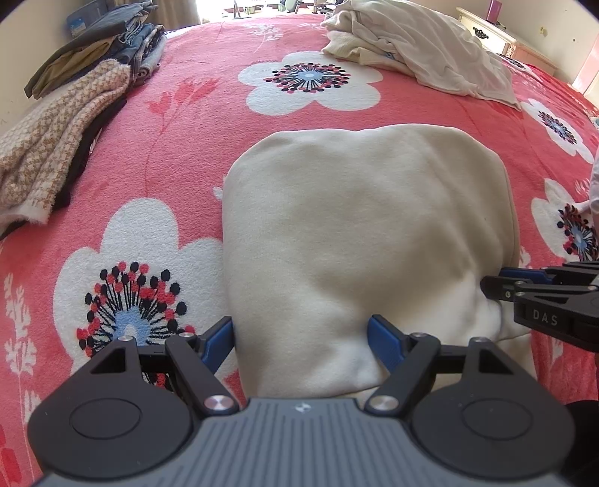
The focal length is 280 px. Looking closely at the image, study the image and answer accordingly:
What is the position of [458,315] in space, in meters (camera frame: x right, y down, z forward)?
(0.096, 0.038, 0.152)

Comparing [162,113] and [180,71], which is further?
[180,71]

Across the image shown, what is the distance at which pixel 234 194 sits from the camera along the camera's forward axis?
18.7cm

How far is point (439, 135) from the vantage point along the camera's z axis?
0.673 feet

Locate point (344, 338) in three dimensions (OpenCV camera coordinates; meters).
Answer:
(0.020, 0.041, 0.131)

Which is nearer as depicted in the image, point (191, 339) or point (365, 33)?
point (191, 339)

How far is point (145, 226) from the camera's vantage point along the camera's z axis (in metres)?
0.236

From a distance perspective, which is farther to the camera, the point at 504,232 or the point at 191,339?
the point at 504,232

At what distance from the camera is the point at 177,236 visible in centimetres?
23.1

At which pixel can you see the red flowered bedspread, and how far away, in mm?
[179, 124], 316 mm

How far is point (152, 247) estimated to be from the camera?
0.741 ft

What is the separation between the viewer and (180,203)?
0.820 ft

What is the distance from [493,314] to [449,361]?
0.391 feet

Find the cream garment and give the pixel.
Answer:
[359, 239]

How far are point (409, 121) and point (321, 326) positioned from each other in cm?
31.8

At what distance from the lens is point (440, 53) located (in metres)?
0.373

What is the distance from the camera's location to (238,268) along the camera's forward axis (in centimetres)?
15.8

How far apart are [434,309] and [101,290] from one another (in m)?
0.268

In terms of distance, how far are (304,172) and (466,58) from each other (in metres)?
0.507
